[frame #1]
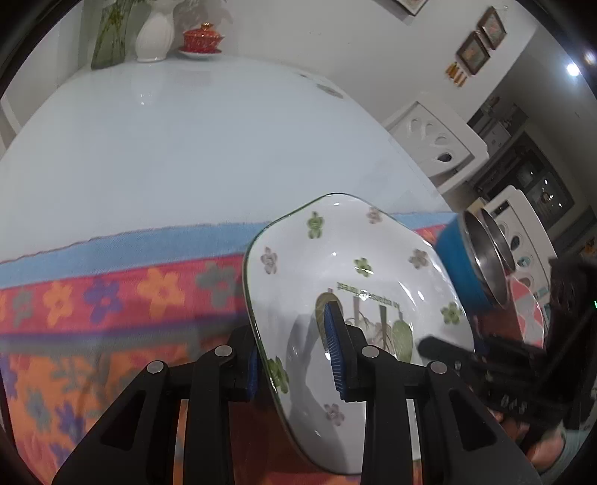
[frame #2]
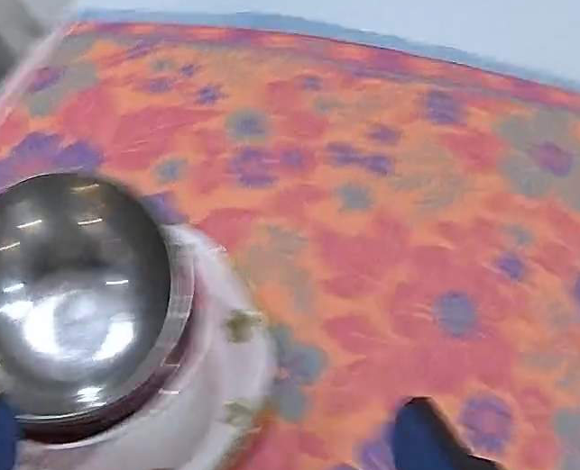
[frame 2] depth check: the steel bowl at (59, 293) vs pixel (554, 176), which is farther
Pixel (554, 176) is the farther one.

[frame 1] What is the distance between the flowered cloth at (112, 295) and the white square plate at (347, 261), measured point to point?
6.3in or so.

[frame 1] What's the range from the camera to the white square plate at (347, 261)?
I'd say 6.7in.

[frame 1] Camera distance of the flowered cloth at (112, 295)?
The camera is 3.8in from the flowered cloth at (112, 295).

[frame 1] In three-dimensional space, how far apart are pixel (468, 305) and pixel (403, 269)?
My estimate is 3.6in.

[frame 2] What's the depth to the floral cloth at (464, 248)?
Around 16.1in.

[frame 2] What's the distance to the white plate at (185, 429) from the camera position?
11.2in.

